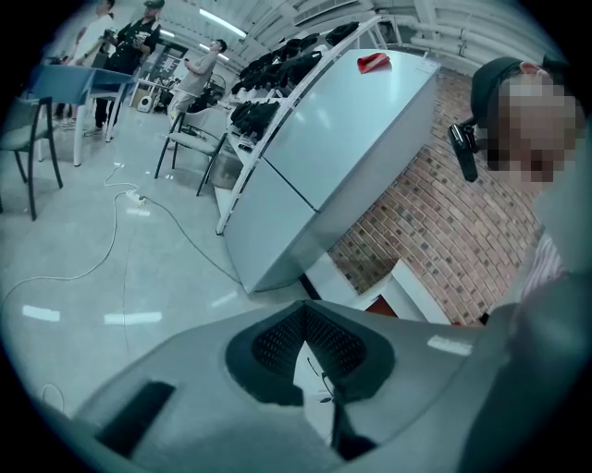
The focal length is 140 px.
- Point (268,244) is how far from the camera?
- Close to 66 cm.
- Estimate the distance that separates point (221,309) and point (379,310).
- Straight line: 77 cm.
- Which one is deeper in the image, point (256,126) or point (338,263)?
- Looks like point (338,263).
- Okay, point (379,310) versus point (221,309): which one's closer to the camera?
- It looks like point (379,310) is nearer.
- What distance separates point (282,286) from the camera?
- Roughly 103 cm from the viewpoint.
- Estimate depth: point (245,140).
- The camera is 86 cm from point (245,140).
